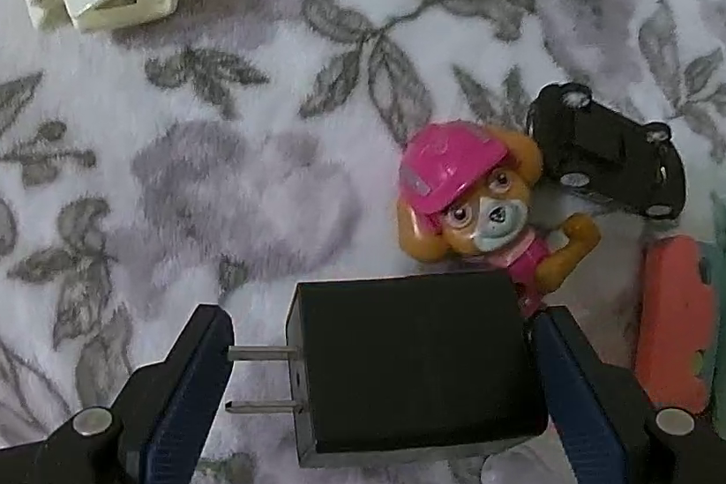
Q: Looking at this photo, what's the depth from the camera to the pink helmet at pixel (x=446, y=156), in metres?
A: The z-distance from the camera to the pink helmet at pixel (x=446, y=156) is 0.142 metres.
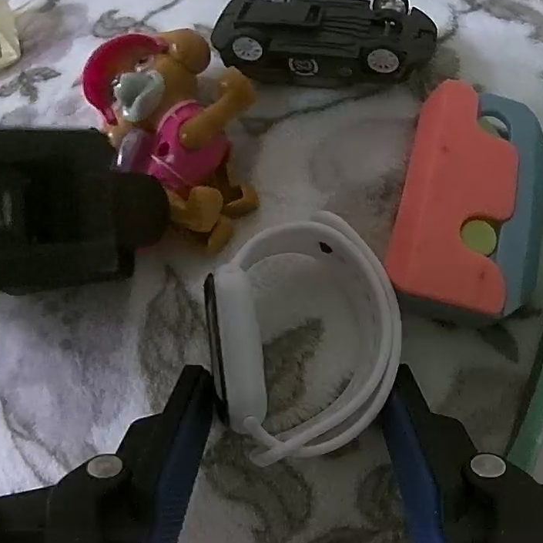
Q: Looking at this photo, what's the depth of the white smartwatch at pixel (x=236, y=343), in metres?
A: The z-distance from the camera to the white smartwatch at pixel (x=236, y=343) is 0.109 metres.
